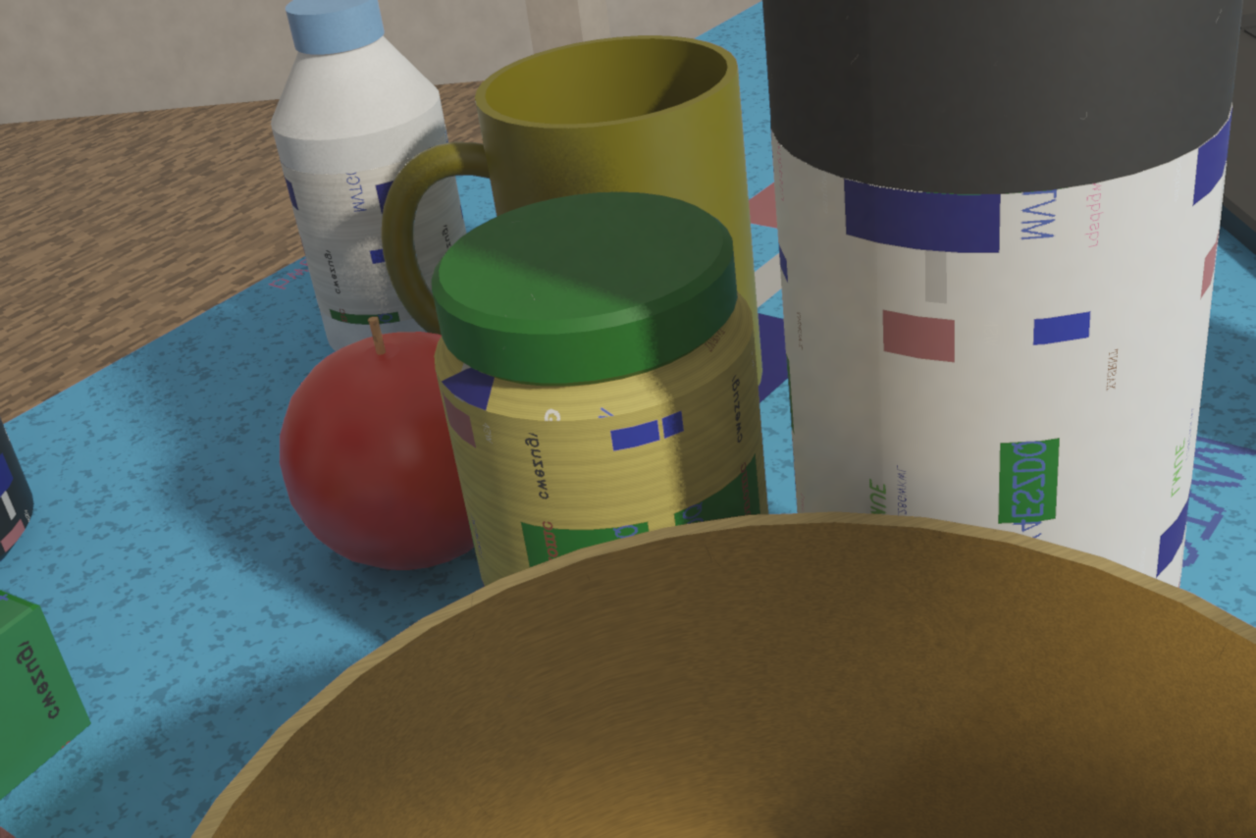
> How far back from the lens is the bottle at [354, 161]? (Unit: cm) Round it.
47 cm
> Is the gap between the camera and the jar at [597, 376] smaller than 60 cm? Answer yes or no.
Yes
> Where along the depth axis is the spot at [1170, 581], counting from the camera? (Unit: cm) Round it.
27 cm
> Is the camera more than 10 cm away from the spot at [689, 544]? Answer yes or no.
Yes
